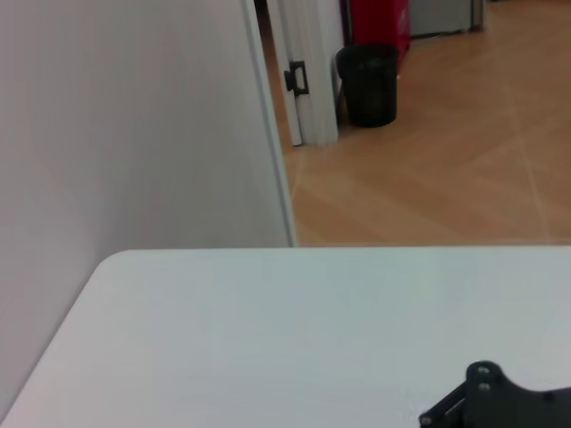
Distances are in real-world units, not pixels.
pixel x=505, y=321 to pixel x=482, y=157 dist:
1613 mm.
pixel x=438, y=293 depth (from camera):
543 mm.
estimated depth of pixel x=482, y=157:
2033 mm.
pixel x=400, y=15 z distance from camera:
2592 mm.
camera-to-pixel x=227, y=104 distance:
1080 mm.
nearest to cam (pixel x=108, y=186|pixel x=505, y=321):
Pixel x=505, y=321.
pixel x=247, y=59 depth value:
1215 mm.
